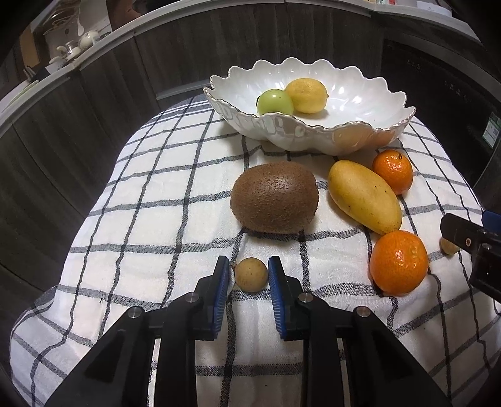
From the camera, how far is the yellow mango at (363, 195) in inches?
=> About 5 inches.
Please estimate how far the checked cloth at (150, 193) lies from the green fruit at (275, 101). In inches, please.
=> About 7 inches.
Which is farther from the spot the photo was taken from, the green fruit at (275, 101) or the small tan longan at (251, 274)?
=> The green fruit.
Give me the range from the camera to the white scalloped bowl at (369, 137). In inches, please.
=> About 5 inches.
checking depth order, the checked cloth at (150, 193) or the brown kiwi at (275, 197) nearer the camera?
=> The brown kiwi.
